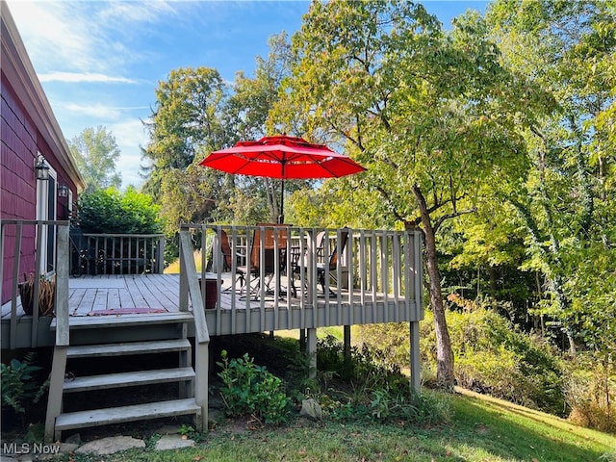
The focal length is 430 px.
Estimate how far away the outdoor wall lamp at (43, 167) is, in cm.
627.5
